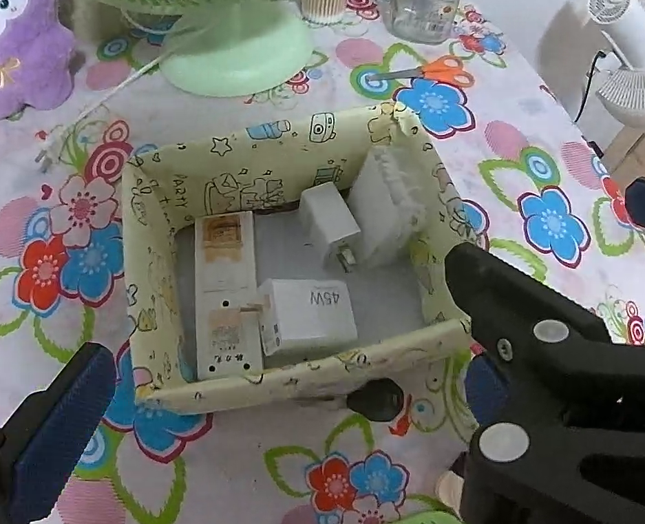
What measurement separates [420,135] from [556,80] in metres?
0.852

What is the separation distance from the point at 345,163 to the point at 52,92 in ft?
1.101

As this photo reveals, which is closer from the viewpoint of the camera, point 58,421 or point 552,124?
point 58,421

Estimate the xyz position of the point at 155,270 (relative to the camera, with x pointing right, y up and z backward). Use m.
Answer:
(-0.099, -0.006, -0.238)

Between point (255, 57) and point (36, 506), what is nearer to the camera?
point (36, 506)

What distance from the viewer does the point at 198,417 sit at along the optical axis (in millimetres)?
273

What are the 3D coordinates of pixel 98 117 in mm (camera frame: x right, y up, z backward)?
(-233, 148, -378)

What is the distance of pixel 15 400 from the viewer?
25.9cm

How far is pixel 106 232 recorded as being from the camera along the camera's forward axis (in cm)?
32.5

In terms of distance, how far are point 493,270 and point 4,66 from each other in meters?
0.468

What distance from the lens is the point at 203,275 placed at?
0.939 feet

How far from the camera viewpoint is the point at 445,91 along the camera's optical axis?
41.9 cm

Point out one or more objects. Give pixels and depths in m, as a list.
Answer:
- yellow-green patterned fabric box [283,382]: 0.197 m

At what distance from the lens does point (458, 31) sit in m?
0.473

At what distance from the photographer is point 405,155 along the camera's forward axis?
276 mm

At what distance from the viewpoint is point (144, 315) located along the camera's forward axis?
0.209m

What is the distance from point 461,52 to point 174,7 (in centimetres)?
34.6

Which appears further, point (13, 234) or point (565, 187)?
point (565, 187)
